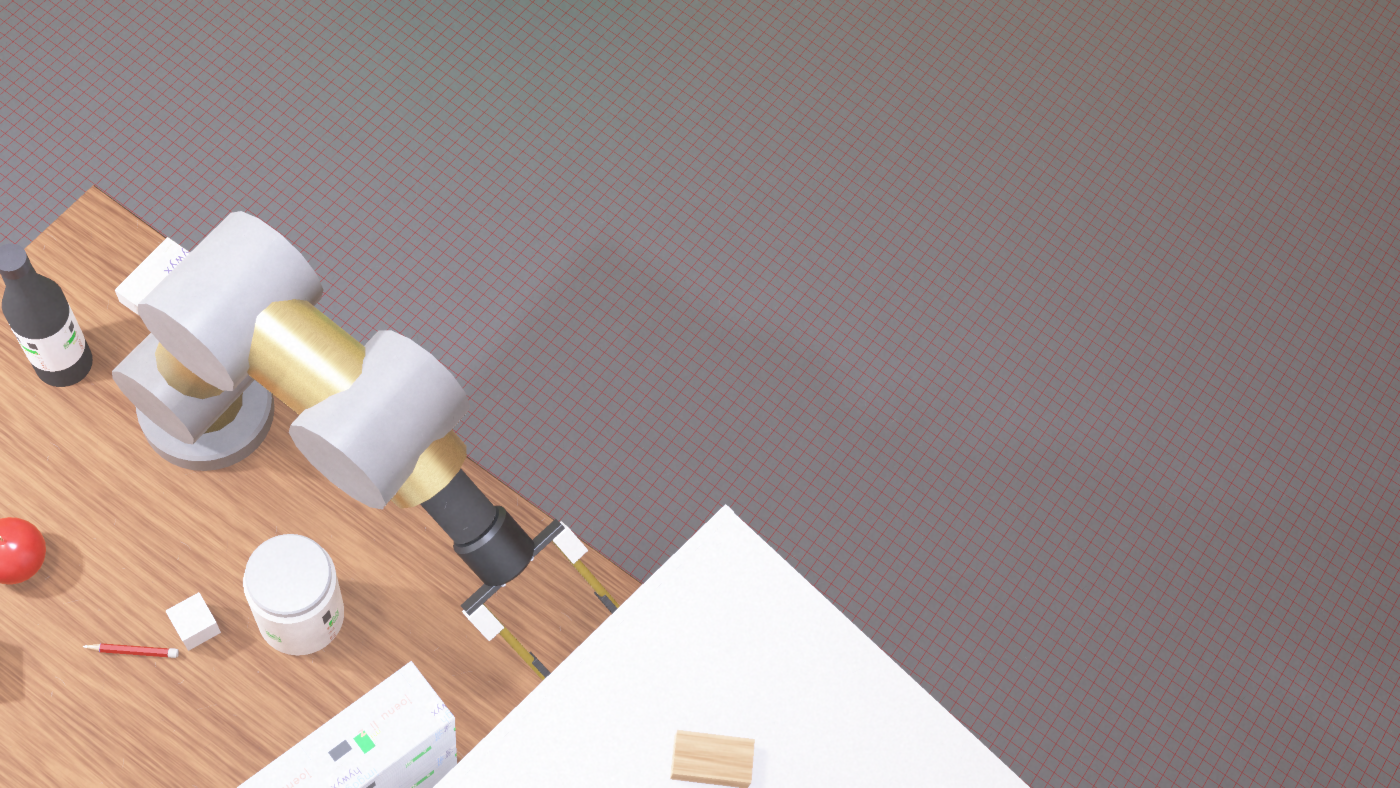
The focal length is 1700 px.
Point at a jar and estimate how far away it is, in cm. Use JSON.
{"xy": [294, 594], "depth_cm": 160.2}
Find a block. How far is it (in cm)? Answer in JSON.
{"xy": [712, 759], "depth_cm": 119.3}
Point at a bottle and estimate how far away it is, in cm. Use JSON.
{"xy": [42, 321], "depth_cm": 167.8}
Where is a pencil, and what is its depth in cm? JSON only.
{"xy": [134, 650], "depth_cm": 169.1}
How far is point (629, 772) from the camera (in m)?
1.20
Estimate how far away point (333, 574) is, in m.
1.63
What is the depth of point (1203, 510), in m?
2.92
